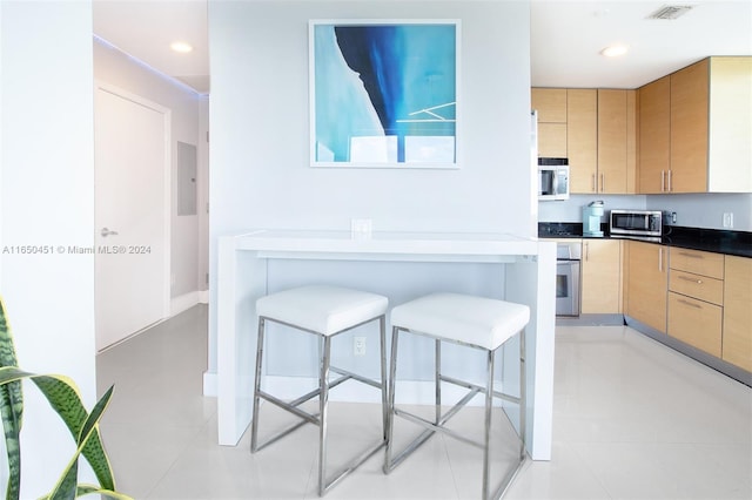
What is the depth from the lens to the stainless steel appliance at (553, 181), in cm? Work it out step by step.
Opposite edges: (554, 157), (554, 200)
Physical span across the view ≈ 40.1 cm
Span in pixels = 200 - 157 = 43 px
Focal length ≈ 460 px
Depth = focal length · physical span / span in pixels = 460 · 40.1 / 43 = 429.0 cm
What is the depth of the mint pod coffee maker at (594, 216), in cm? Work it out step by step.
Opposite edges: (593, 201), (593, 237)
Physical span across the view ≈ 36.6 cm
Span in pixels = 237 - 201 = 36 px
Depth = focal length · physical span / span in pixels = 460 · 36.6 / 36 = 467.7 cm
